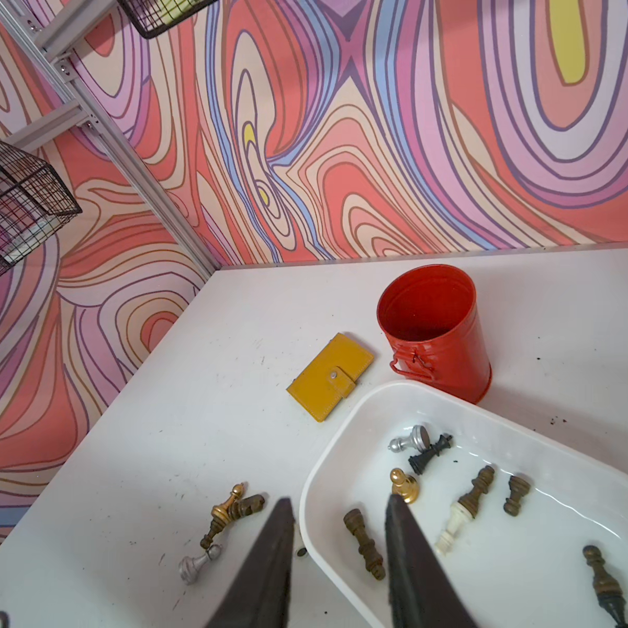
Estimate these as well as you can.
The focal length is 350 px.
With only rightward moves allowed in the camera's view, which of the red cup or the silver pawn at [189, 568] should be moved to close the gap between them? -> the silver pawn
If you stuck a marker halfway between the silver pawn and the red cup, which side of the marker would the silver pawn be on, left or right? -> left
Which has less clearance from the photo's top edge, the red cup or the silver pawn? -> the red cup
